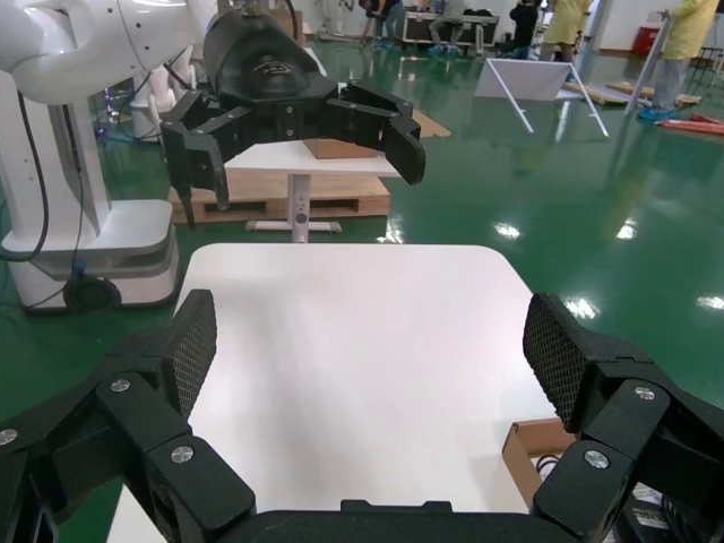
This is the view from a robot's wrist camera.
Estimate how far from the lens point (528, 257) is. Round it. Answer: Looking through the camera, point (528, 257) is about 96 inches away.
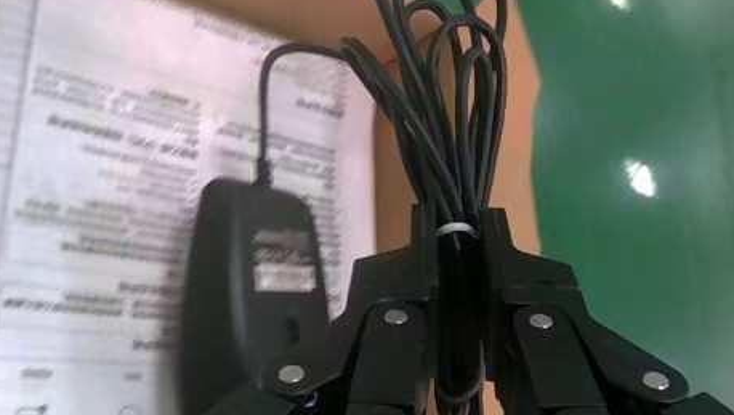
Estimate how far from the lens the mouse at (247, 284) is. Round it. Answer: Looking through the camera, the mouse at (247, 284) is about 10 inches away.
